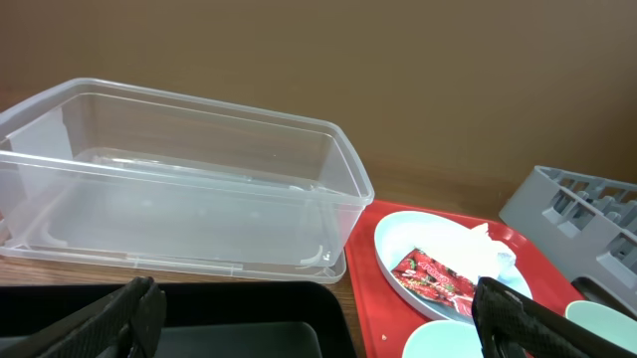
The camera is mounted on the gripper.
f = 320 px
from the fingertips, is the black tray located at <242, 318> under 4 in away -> no
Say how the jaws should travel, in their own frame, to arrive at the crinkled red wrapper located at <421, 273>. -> right: 4.3 in, down: 6.7 in, forward: 7.7 in
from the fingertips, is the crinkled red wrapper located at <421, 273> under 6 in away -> no
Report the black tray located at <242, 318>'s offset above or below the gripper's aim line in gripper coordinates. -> down: 5.8 in
